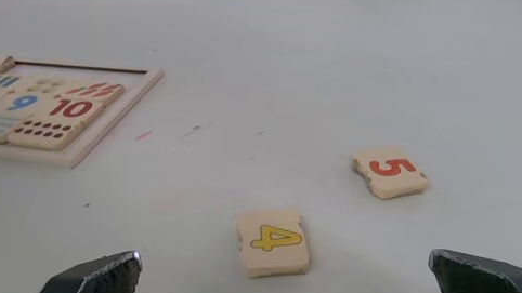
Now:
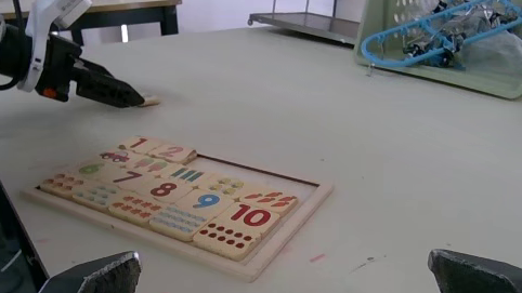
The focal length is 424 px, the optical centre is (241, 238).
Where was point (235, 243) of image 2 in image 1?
[53, 135]
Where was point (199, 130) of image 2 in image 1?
[18, 38]
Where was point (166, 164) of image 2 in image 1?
out of view
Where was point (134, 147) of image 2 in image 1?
out of view
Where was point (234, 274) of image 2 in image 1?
[53, 163]
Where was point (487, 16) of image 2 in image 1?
out of view
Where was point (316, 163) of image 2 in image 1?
[145, 53]
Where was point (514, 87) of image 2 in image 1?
out of view
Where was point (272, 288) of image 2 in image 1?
[93, 168]
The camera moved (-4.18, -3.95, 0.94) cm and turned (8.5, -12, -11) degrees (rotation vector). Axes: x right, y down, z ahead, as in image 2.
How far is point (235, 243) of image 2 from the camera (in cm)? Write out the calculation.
Same point in image 1: (53, 135)
Lens distortion: small
Corrected for the turn = (53, 135) rotated by (-8.5, 12, 11) degrees = (170, 181)
Disparity in x = 170 - 235 = -65 px
Pixels from centre = 170 - 241 = -71 px
Depth = (focal length * move right - pixels from centre * move ahead) / disparity = (424 * (-4.18) - (-71) * 0.94) / (-65) = (-1772.32 - (-66.74)) / (-65) = -1705.58 / (-65) = 26.2 cm
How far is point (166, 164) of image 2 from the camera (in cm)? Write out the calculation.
Same point in image 1: out of view, so can't triangulate
Depth by eye ≈ 34.6 cm
